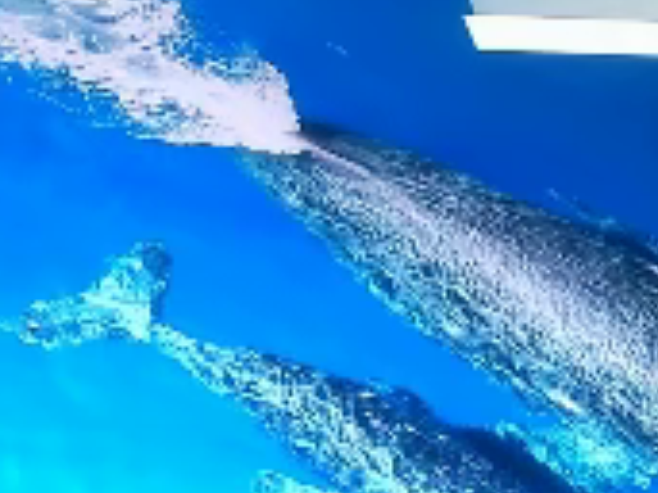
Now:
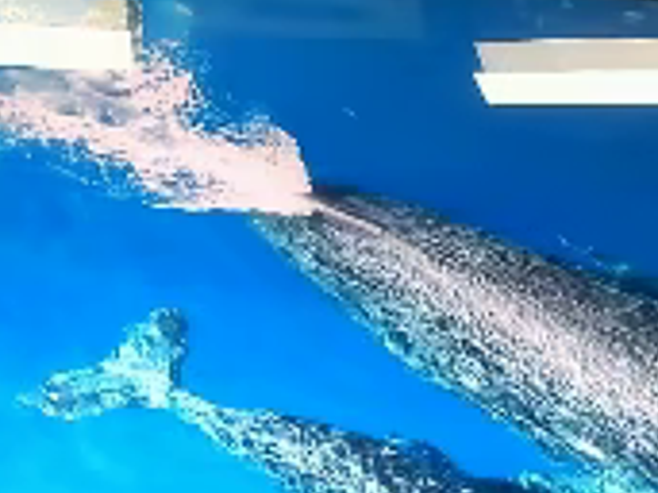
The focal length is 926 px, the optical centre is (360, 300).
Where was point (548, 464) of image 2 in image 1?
[525, 415]
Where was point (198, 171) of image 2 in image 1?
[184, 103]
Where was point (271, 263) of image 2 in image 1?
[256, 201]
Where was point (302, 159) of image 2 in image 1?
[290, 97]
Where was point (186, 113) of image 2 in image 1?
[173, 44]
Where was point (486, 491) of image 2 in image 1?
[463, 438]
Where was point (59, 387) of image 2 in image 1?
[39, 315]
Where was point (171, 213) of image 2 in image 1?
[156, 145]
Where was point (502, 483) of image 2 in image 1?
[478, 431]
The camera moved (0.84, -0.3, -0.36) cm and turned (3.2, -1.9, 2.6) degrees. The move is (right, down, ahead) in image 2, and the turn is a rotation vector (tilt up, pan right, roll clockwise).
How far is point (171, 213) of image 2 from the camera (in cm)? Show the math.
Match in image 1: (156, 145)
Lens distortion: small
With the camera's turn undone = (156, 145) rotated by (-3.2, 1.9, -2.6) degrees = (184, 207)
Disparity in x = 184 - 171 = 13 px
Pixels from centre = 184 - 360 = -176 px
Depth = (focal length · move right - pixels from centre · move ahead) / disparity = (926 · 0.84 - (-176) · (-0.36)) / 13 = (777.84 - 63.36) / 13 = 714.48 / 13 = 55.0 cm
